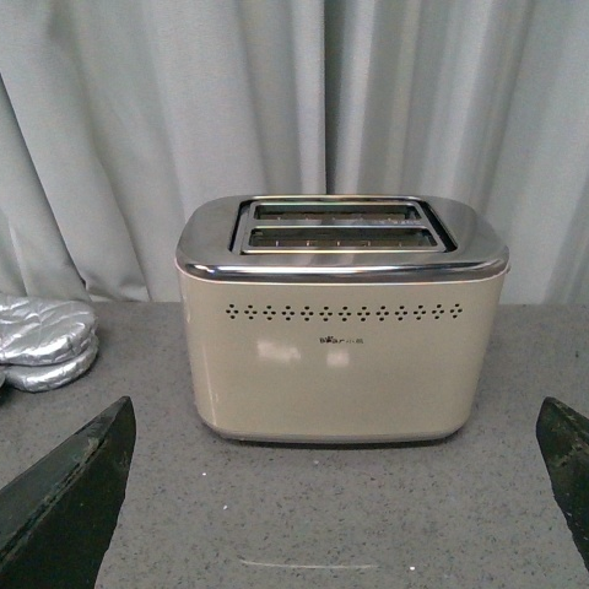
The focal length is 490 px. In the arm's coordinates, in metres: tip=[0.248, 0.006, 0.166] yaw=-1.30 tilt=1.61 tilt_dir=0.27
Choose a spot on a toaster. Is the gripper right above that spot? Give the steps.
Toaster: at (341, 324)
Going straight down, the gripper lands: below the picture
Error right in the picture ~ 0.028 m
Error up in the picture ~ 0.228 m
Picture right, in the arm's axes = (cos(yaw), sin(yaw)) = (cos(-1.30), sin(-1.30)) = (0.267, -0.964)
Picture up, in the arm's axes = (-sin(yaw), cos(yaw)) = (0.964, 0.267)
Move = error right * picture right + error up * picture up = 0.028 * (0.267, -0.964) + 0.228 * (0.964, 0.267) = (0.227, 0.034) m
New position = tip + move = (0.248, 0.006) + (0.227, 0.034) = (0.475, 0.040) m
Length of the move = sqrt(0.227**2 + 0.034**2) = 0.230 m
Lined up (within 0.02 m)? 0.230 >= 0.02, so no
